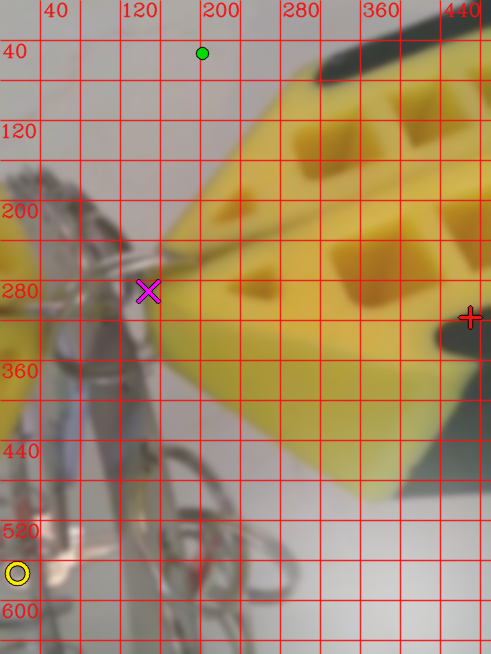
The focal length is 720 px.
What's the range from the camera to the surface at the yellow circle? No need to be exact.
Estimated at 0.23m.

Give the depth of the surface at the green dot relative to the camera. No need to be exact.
It's 0.42m away.

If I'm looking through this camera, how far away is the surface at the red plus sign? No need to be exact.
Around 0.07m.

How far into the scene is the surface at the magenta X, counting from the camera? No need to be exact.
0.09m or so.

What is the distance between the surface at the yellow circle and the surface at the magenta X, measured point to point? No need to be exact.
Just about 0.17m.

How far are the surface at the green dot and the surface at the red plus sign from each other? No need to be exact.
About 0.39m, straight-line.

